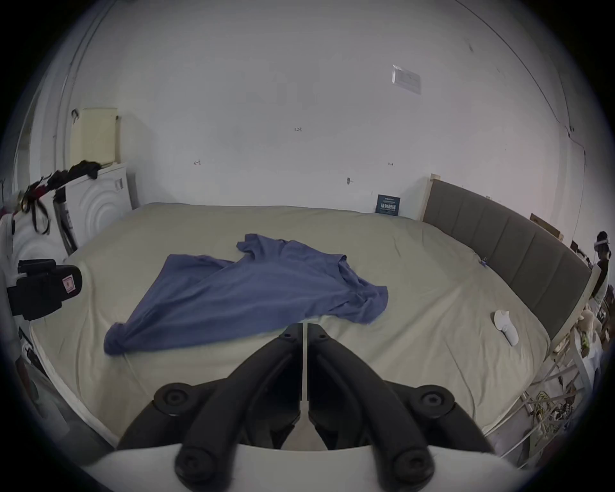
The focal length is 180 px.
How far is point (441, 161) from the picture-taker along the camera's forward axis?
1010 mm

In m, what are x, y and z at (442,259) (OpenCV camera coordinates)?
(0.553, 0.053, 0.612)

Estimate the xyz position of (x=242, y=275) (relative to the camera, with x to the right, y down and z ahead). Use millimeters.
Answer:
(-164, 73, 436)

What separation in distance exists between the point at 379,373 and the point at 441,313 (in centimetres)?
26.3

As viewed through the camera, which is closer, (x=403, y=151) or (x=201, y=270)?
(x=201, y=270)

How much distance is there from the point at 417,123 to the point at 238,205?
1.323 m

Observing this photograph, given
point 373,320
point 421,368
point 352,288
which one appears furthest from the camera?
point 352,288

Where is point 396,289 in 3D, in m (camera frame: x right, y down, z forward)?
(0.246, 0.120, 0.458)

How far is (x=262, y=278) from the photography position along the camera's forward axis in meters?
0.435

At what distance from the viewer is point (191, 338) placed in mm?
264

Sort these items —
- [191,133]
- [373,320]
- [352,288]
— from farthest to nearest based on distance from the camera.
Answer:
[191,133], [352,288], [373,320]

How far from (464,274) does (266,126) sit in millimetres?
1216

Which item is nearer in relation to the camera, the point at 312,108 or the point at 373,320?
the point at 373,320

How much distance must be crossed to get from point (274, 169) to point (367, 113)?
0.677 metres

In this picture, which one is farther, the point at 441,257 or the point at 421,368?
the point at 441,257

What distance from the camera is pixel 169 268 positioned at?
0.418 meters

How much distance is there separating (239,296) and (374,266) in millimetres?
406

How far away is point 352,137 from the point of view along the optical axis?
95.1 centimetres

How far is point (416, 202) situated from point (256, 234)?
1161mm

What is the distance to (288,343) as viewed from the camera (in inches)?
3.25

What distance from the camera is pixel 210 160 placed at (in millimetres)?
955

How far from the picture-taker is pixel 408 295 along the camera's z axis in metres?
0.437

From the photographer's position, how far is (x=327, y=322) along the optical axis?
1.164ft
